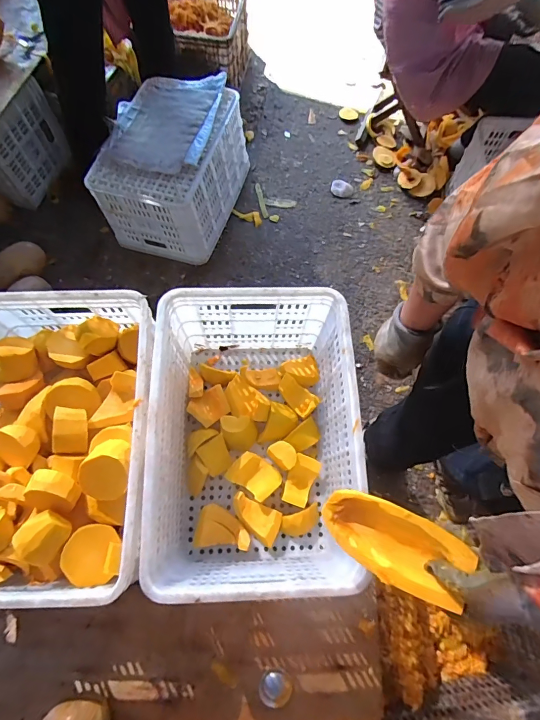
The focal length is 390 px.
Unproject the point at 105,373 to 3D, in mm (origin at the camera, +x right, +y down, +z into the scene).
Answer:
(-339, 28, 811)

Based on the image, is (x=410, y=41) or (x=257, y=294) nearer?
(x=257, y=294)

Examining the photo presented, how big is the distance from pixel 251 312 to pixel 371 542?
0.485m

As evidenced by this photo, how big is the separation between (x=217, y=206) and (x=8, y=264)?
682mm

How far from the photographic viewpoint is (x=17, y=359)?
0.791m

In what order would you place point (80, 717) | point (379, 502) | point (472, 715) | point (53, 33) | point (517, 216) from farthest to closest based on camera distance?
point (53, 33)
point (472, 715)
point (80, 717)
point (379, 502)
point (517, 216)

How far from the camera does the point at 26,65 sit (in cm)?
118.2

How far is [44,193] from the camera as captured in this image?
55.61 inches

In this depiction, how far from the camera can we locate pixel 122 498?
0.661 m

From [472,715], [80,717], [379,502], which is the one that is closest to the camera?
[379,502]

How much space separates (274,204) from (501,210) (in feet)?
4.550

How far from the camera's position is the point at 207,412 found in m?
0.913

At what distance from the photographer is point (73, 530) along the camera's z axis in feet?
2.160

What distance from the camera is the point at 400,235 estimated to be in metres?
1.481

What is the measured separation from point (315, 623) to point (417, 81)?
63.35 inches

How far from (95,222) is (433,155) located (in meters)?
1.341

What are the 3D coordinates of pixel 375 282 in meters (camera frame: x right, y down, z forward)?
(0.382, -0.279, 1.421)

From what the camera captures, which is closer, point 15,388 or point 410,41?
point 15,388

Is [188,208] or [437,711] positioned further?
[188,208]

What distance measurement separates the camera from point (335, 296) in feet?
2.477

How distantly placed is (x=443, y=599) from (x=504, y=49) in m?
1.513

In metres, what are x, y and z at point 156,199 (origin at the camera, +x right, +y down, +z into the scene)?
(-0.329, -0.466, 1.141)

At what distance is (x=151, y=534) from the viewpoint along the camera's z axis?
2.057ft
